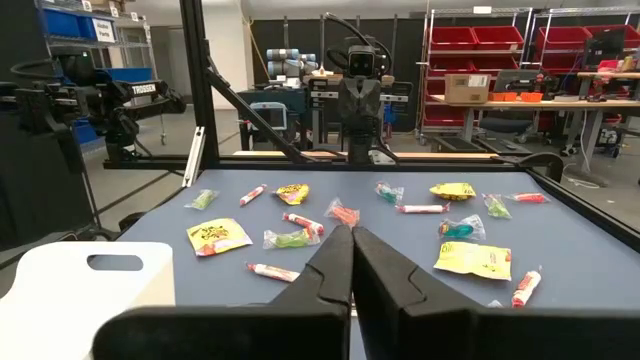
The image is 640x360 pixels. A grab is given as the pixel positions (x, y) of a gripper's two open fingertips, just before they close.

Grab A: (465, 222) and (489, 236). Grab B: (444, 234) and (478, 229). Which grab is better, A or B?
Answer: A

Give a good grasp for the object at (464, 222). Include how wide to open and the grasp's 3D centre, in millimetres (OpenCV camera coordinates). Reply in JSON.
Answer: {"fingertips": [[433, 234], [488, 229]], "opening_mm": 84, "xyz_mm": [199, 72, 465]}

